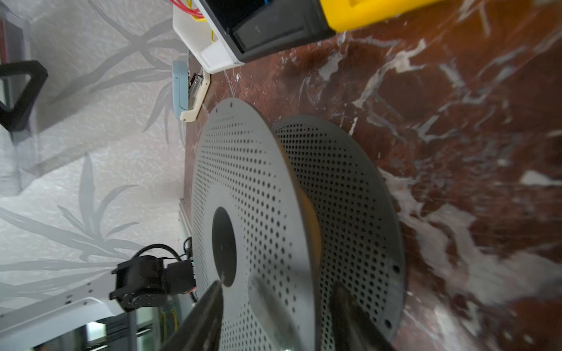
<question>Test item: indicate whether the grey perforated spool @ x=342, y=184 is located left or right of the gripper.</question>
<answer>right</answer>
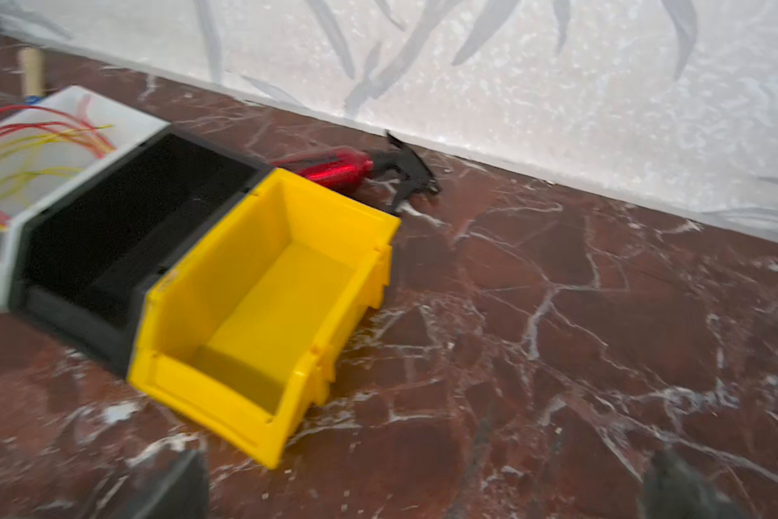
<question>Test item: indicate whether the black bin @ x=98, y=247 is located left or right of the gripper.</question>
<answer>left</answer>
